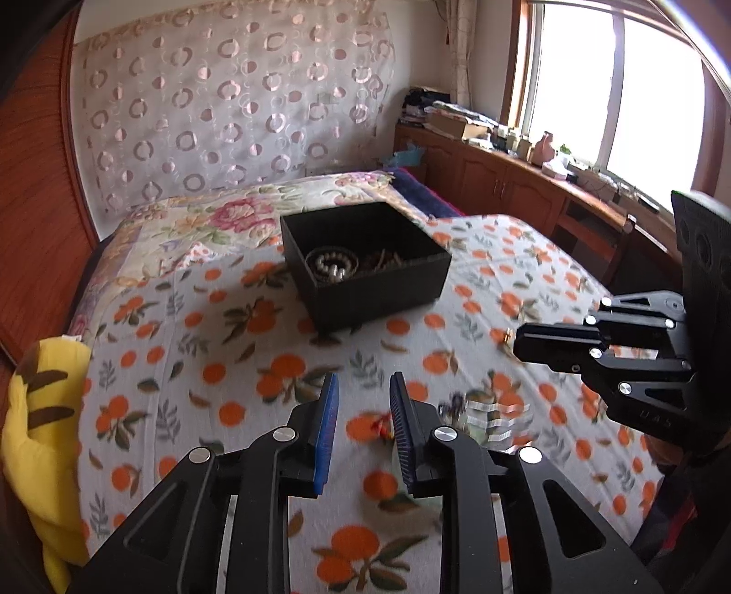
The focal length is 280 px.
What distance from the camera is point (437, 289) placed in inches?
10.27

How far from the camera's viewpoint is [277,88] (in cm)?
138.1

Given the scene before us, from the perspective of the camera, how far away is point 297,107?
154.2 centimetres

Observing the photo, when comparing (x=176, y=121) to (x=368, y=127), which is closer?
(x=176, y=121)

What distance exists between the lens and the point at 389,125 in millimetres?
1901

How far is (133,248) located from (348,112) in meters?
1.73

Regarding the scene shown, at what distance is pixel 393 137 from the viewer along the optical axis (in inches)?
77.84

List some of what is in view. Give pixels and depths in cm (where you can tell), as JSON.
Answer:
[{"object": "bright window", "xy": [612, 86]}, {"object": "white sheet", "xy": [219, 347], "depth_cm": 21.7}, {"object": "floral quilt", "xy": [228, 214], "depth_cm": 97.7}, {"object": "cluttered wooden cabinet counter", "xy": [511, 169], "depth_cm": 122.4}, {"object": "yellow striped plush", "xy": [36, 434]}, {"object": "pearl strand", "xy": [331, 267]}]

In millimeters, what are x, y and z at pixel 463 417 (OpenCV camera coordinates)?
(72, 78, 187)

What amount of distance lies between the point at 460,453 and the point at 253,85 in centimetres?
209.8

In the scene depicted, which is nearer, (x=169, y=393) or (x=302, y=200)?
(x=169, y=393)

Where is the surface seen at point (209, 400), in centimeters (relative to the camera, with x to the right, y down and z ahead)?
(-11.7, 6.7, 18.1)

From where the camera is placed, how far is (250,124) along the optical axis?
1485mm

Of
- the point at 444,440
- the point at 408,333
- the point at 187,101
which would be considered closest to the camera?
the point at 444,440

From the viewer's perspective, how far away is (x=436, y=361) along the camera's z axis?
22.4cm

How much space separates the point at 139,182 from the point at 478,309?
2164 mm

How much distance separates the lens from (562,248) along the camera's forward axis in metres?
1.28

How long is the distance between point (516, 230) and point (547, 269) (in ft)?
0.37
